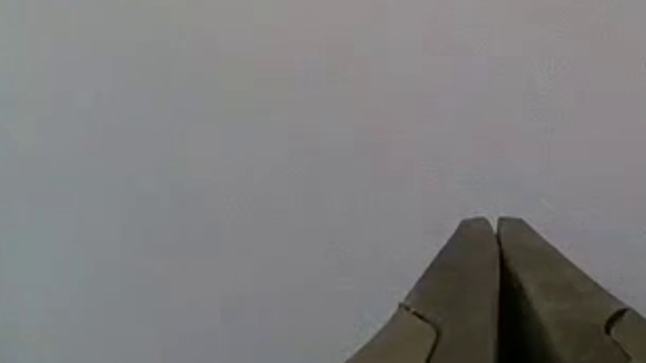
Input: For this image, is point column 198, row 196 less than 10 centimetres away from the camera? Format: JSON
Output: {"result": false}
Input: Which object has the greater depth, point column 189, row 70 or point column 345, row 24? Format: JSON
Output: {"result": "point column 189, row 70"}
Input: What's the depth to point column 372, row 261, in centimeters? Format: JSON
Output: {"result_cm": 15.2}
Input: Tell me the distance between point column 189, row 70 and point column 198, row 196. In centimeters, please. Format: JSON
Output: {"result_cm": 4.2}
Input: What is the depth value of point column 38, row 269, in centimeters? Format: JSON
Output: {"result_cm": 23.0}
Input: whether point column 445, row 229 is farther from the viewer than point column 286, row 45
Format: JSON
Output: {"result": false}
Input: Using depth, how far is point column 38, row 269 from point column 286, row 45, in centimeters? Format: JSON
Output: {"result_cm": 10.9}
